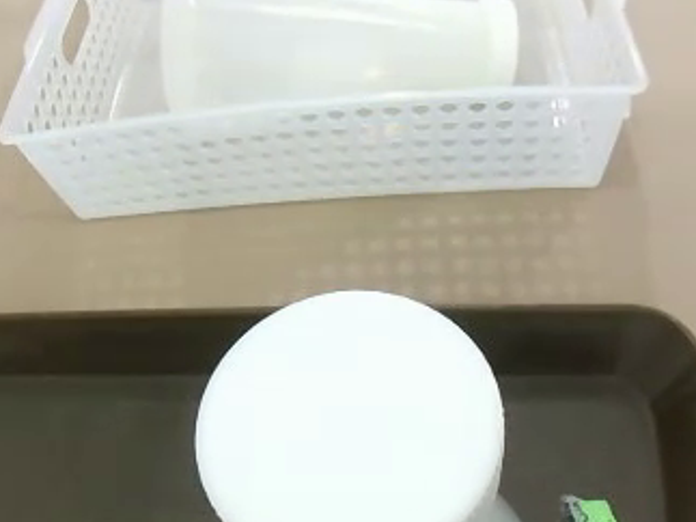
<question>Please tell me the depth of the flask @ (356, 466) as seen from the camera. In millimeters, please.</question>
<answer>About 117 mm from the camera.</answer>
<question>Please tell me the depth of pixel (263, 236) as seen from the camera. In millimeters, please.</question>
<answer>About 374 mm from the camera.</answer>
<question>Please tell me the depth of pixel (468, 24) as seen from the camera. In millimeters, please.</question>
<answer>About 370 mm from the camera.</answer>
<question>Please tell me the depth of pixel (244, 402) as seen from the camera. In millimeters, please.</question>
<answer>About 126 mm from the camera.</answer>
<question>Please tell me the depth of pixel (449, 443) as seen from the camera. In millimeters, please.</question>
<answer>About 118 mm from the camera.</answer>
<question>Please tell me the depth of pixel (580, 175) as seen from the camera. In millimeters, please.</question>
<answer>About 361 mm from the camera.</answer>
